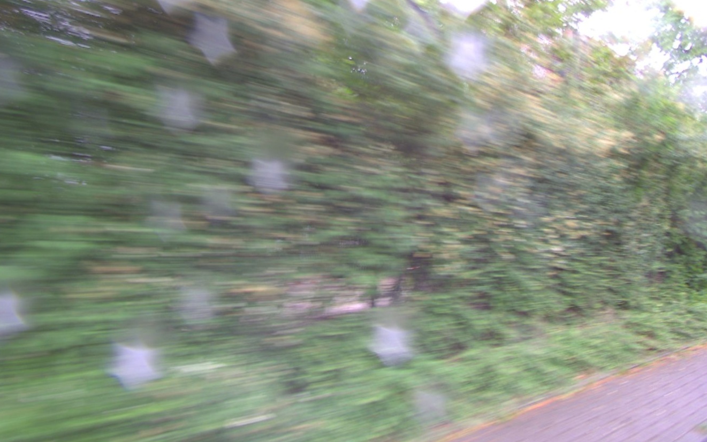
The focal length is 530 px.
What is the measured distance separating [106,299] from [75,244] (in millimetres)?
334

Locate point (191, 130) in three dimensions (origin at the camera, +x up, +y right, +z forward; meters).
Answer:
(0.51, -0.95, 3.09)

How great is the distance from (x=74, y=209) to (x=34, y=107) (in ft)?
1.64

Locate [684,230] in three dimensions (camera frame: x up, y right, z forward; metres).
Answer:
(-0.18, 5.95, 9.84)

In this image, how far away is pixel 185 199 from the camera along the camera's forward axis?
10.3ft

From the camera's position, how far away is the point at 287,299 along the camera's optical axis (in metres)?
3.77

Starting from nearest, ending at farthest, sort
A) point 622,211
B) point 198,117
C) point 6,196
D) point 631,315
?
point 6,196 < point 198,117 < point 631,315 < point 622,211

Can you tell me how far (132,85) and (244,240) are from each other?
114 cm

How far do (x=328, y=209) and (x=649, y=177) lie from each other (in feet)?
18.8

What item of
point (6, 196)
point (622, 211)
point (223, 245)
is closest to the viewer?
point (6, 196)

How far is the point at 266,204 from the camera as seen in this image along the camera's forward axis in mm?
3509

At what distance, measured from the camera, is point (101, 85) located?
8.48ft

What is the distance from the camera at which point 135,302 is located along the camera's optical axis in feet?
9.24

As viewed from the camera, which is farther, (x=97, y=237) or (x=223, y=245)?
(x=223, y=245)

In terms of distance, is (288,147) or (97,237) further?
(288,147)

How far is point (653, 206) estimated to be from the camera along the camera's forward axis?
8.34 m

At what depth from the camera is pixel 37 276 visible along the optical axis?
2471mm

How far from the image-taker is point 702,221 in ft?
32.5

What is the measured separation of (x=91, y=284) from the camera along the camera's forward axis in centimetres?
266

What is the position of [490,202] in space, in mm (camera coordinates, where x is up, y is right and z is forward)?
(177, 1370, 5412)

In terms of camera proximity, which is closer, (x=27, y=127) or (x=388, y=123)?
(x=27, y=127)

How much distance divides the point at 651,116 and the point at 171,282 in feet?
21.5

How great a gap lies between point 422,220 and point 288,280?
1.73 m
